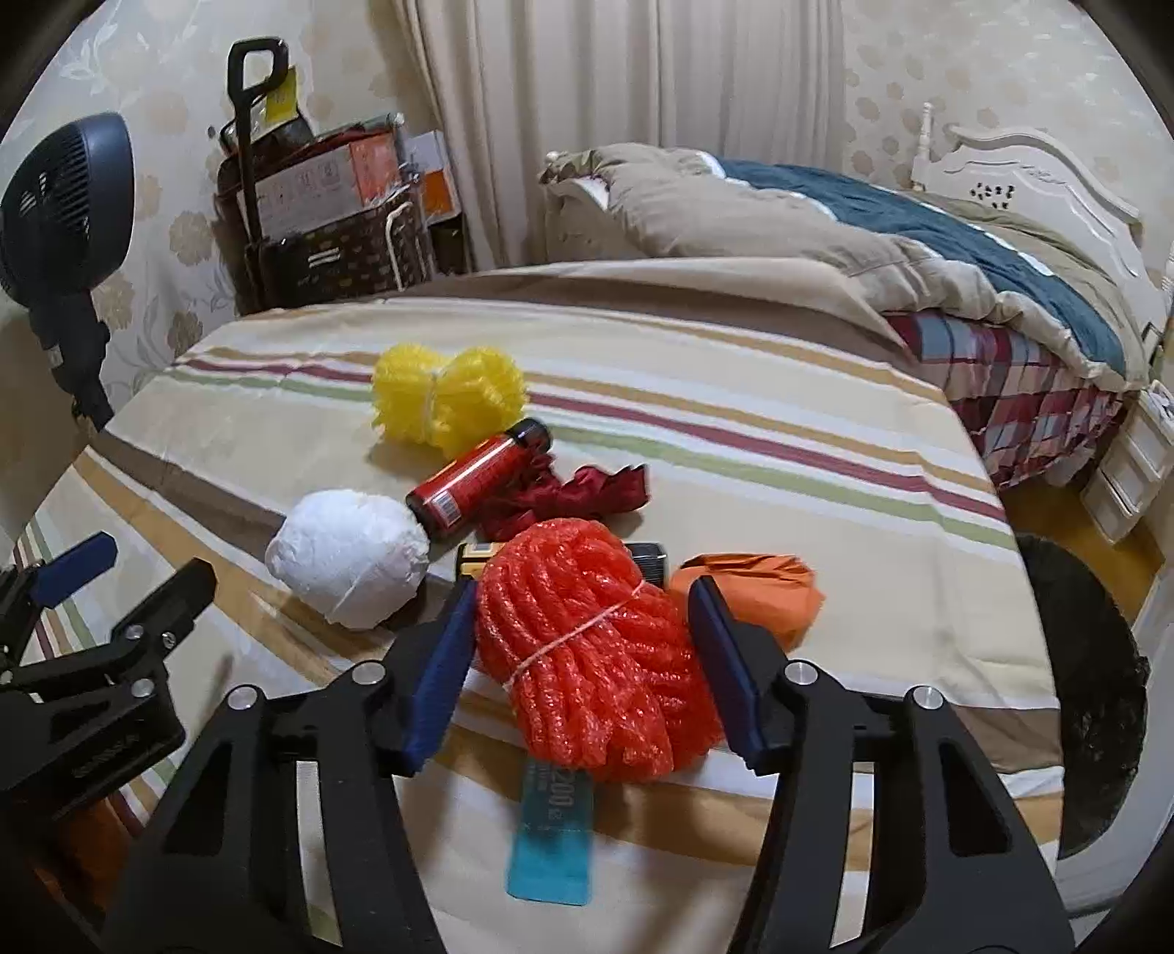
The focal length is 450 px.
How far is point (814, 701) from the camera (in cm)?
6.5
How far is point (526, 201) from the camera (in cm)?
165.1
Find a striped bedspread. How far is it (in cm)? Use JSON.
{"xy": [780, 442], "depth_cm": 21.7}
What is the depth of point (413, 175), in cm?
123.6
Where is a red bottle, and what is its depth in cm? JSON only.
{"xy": [450, 494], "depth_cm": 17.4}
